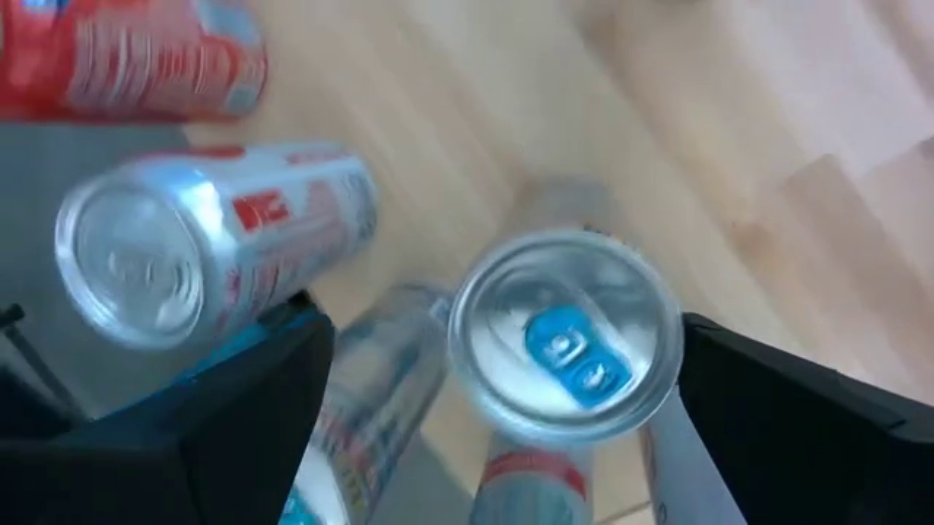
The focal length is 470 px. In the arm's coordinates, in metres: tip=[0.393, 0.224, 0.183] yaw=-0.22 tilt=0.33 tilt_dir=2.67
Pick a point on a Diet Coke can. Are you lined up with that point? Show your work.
Diet Coke can: pixel (390, 365)
Going straight down, the gripper lands at: (506, 343)
Error right in the picture ≈ -0.057 m
Error up in the picture ≈ -0.040 m
Picture right, in the arm's axes = (cos(yaw), sin(yaw)) = (cos(-0.22), sin(-0.22)) = (0.976, -0.218)
Picture up, in the arm's axes = (-sin(yaw), cos(yaw)) = (0.218, 0.976)
Move = error right × picture right + error up × picture up = -0.057 × (0.976, -0.218) + (-0.040) × (0.218, 0.976) = (-0.064, -0.027) m
Target = tip + move = (0.393, 0.224) + (-0.064, -0.027) = (0.329, 0.197) m
Length of the move = √((-0.064)² + (-0.027)²) = 0.069 m
Lined up (within 0.02 m)? 0.069 ≥ 0.02, so no
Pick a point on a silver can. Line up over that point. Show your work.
Silver can: pixel (199, 232)
Going straight down, the gripper lands at: (506, 343)
Error right in the picture ≈ -0.094 m
Error up in the picture ≈ 0.019 m
Picture right, in the arm's axes = (cos(yaw), sin(yaw)) = (cos(-0.22), sin(-0.22)) = (0.976, -0.218)
Picture up, in the arm's axes = (-sin(yaw), cos(yaw)) = (0.218, 0.976)
Move = error right × picture right + error up × picture up = -0.094 × (0.976, -0.218) + 0.019 × (0.218, 0.976) = (-0.088, 0.039) m
Target = tip + move = (0.393, 0.224) + (-0.088, 0.039) = (0.305, 0.263) m
Length of the move = √((-0.088)² + 0.039²) = 0.096 m
Lined up before moving (within 0.02 m)? 0.096 ≥ 0.02, so no
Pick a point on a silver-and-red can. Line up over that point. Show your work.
Silver-and-red can: pixel (533, 493)
Going straight down, the gripper lands at: (506, 343)
Error right in the picture ≈ -0.002 m
Error up in the picture ≈ -0.106 m
Picture right, in the arm's axes = (cos(yaw), sin(yaw)) = (cos(-0.22), sin(-0.22)) = (0.976, -0.218)
Picture up, in the arm's axes = (-sin(yaw), cos(yaw)) = (0.218, 0.976)
Move = error right × picture right + error up × picture up = -0.002 × (0.976, -0.218) + (-0.106) × (0.218, 0.976) = (-0.025, -0.103) m
Target = tip + move = (0.393, 0.224) + (-0.025, -0.103) = (0.368, 0.121) m
Length of the move = √((-0.025)² + (-0.103)²) = 0.106 m
Lined up before moving (within 0.02 m)? 0.106 ≥ 0.02, so no
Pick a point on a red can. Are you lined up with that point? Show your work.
Red can: pixel (108, 60)
Going straight down, the gripper lands at: (506, 343)
Error right in the picture ≈ -0.146 m
Error up in the picture ≈ 0.071 m
Picture right, in the arm's axes = (cos(yaw), sin(yaw)) = (cos(-0.22), sin(-0.22)) = (0.976, -0.218)
Picture up, in the arm's axes = (-sin(yaw), cos(yaw)) = (0.218, 0.976)
Move = error right × picture right + error up × picture up = -0.146 × (0.976, -0.218) + 0.071 × (0.218, 0.976) = (-0.127, 0.101) m
Target = tip + move = (0.393, 0.224) + (-0.127, 0.101) = (0.266, 0.325) m
Length of the move = √((-0.127)² + 0.101²) = 0.162 m
Lined up (within 0.02 m)? 0.162 ≥ 0.02, so no
